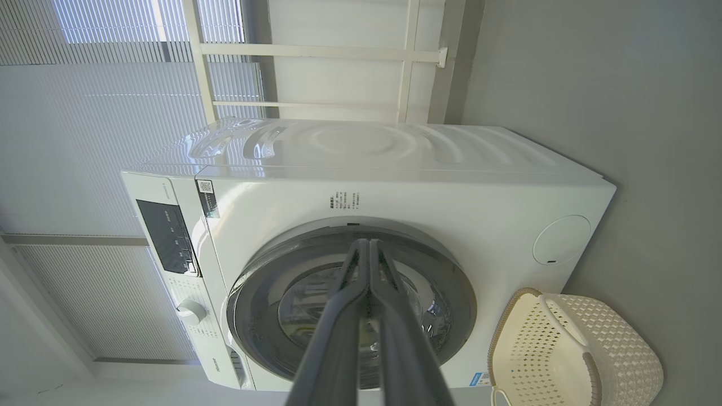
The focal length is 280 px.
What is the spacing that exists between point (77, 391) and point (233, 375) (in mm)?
1829

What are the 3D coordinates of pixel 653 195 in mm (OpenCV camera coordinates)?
(444, -7, 402)

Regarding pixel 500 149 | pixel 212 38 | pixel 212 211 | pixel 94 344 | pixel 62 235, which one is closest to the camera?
pixel 212 211

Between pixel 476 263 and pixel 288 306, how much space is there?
0.369 m

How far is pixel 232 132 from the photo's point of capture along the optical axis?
580 mm

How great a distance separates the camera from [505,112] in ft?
2.747

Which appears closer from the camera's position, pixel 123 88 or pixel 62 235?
pixel 123 88

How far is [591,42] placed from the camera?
20.25 inches

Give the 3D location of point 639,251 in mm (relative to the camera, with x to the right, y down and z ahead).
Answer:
(445, 82, 425)

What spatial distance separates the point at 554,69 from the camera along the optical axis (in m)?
0.624

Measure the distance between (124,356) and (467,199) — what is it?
230.6 centimetres

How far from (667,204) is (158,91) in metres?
1.434

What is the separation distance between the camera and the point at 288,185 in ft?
1.344

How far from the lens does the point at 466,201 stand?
0.440 m

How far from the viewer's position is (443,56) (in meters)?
1.069

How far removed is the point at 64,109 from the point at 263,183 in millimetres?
1241

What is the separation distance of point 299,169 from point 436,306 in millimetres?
359

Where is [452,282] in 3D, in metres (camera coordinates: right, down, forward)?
(0.155, 0.138, 0.467)

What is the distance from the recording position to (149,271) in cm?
140.0

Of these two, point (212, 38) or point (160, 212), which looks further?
point (212, 38)

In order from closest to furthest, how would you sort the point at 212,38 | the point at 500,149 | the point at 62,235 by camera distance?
the point at 500,149
the point at 212,38
the point at 62,235

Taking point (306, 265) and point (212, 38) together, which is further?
point (212, 38)

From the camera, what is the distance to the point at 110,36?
0.942 metres
